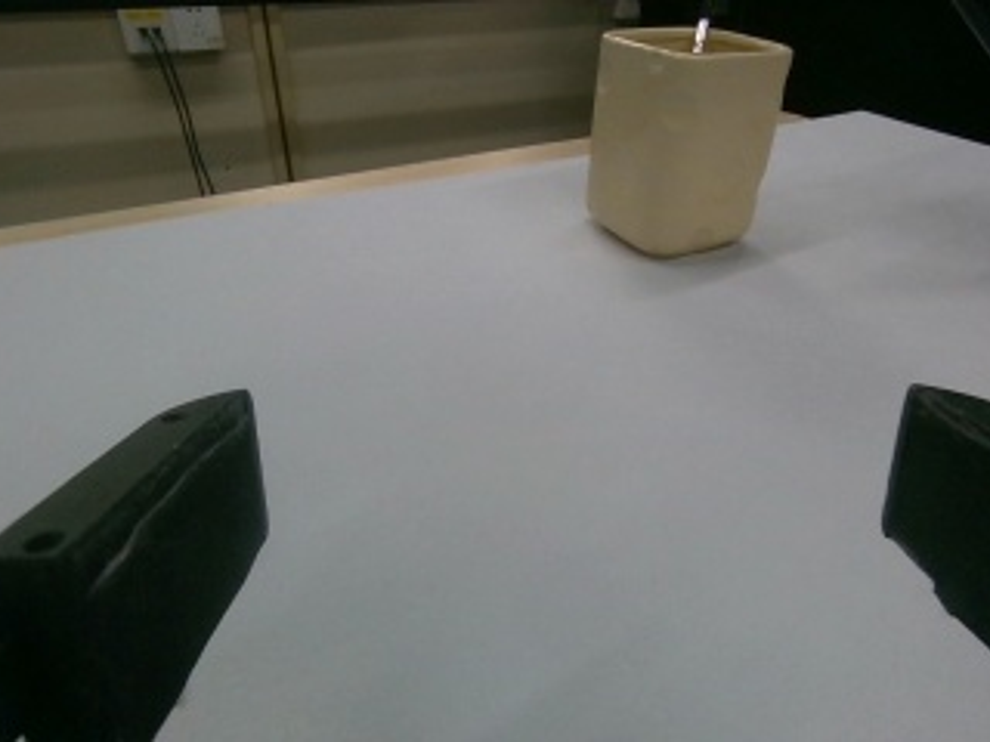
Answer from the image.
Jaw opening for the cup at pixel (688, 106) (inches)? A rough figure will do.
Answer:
4 inches.
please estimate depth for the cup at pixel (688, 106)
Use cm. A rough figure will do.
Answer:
33 centimeters.
